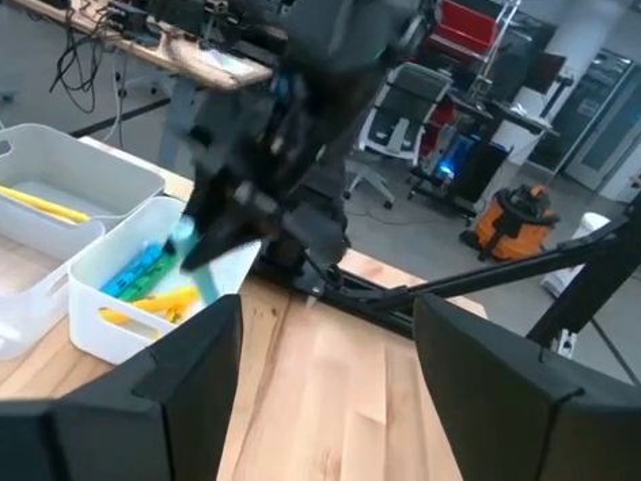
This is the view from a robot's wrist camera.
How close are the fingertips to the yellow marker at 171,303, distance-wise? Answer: 38.2 cm
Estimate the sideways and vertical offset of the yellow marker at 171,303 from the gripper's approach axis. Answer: Left 13.7 cm; down 16.5 cm
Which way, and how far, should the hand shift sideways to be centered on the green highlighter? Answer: Left 17.2 cm
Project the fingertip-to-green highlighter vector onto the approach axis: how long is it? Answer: 32.0 cm
